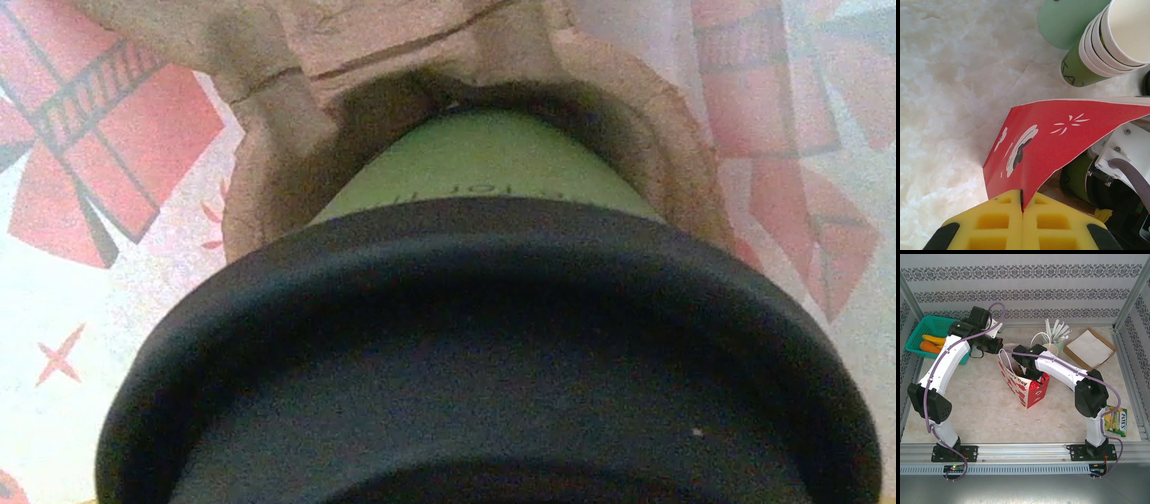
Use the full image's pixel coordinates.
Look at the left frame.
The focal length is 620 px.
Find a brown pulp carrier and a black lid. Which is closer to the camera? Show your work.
Brown pulp carrier: at (300, 32), depth ~ 12.5 cm
Black lid: at (487, 346), depth ~ 5.5 cm
Compare the depths: 5.5 < 12.5
Closer: black lid
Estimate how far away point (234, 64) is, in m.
0.13
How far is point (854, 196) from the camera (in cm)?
16.0
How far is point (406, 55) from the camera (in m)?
0.12
